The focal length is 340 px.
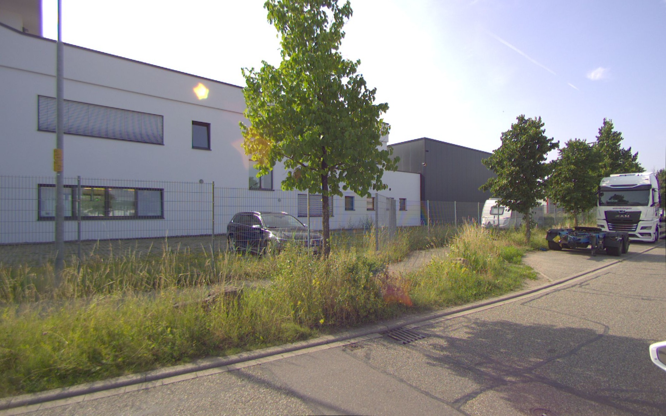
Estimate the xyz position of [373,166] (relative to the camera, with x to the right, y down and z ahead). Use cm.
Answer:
(59, -66, 533)

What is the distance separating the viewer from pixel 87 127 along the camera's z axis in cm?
1662

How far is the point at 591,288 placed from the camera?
723 centimetres

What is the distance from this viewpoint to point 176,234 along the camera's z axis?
1798 centimetres

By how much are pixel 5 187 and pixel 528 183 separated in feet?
74.8

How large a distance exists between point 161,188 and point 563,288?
60.8 feet

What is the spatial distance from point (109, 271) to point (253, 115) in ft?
16.2

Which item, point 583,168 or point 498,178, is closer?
point 498,178

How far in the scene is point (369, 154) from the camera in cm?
569

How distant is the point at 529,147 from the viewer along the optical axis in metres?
14.9

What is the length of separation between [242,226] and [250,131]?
3871 mm

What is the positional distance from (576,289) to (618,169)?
22689mm

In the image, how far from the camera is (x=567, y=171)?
66.0ft

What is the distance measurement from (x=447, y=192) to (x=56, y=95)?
113ft

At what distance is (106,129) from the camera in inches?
674

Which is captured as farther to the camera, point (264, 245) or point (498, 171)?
point (498, 171)

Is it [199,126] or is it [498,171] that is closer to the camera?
[498,171]

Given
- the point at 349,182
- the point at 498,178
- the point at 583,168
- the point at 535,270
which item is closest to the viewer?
the point at 349,182

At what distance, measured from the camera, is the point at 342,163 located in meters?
5.89

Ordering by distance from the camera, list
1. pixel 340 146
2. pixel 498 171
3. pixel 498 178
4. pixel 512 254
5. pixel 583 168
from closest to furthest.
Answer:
pixel 340 146 < pixel 512 254 < pixel 498 178 < pixel 498 171 < pixel 583 168

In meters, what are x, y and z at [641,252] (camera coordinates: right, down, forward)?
(12.41, 1.63, 13.85)

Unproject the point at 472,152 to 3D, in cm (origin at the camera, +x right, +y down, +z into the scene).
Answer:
(1601, -652, 3988)

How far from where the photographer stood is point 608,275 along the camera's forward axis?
28.6 ft
